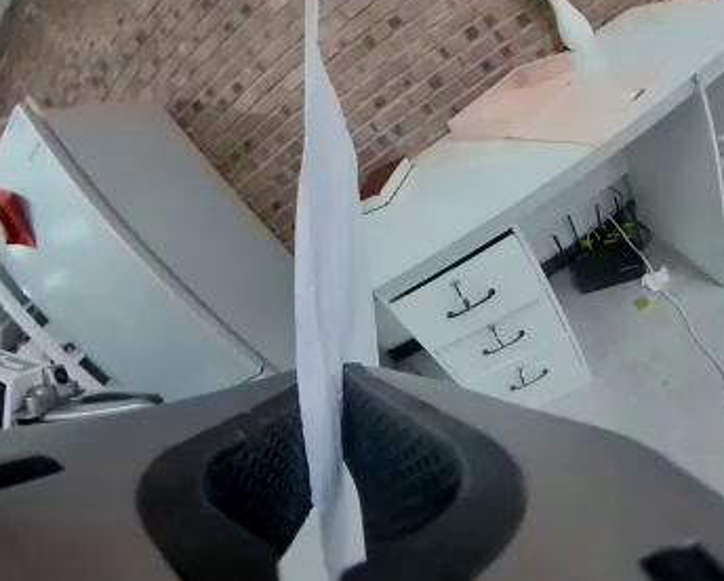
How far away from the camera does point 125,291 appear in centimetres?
66.3

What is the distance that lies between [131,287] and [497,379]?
3.206 feet

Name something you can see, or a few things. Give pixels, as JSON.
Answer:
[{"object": "sheet", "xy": [325, 238]}]

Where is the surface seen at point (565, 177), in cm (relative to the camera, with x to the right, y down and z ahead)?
(36.2, -18.1, 48.7)

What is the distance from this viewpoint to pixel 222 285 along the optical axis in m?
0.835

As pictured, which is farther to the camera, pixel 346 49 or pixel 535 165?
pixel 346 49

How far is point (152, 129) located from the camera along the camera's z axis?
82.3 centimetres

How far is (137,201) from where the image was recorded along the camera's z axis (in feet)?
2.228

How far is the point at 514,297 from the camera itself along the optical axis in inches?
27.27

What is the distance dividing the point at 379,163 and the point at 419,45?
0.439m

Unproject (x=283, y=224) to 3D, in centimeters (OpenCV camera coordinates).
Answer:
(-32.0, -26.2, 124.2)

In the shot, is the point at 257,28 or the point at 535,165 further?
the point at 257,28

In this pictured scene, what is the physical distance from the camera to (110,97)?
92.5 cm

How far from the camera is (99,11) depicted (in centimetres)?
71.0

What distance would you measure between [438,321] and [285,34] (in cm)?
101.6

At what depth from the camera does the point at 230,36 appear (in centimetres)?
81.7

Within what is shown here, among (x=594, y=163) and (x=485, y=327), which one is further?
(x=485, y=327)

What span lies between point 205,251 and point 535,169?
0.836 m
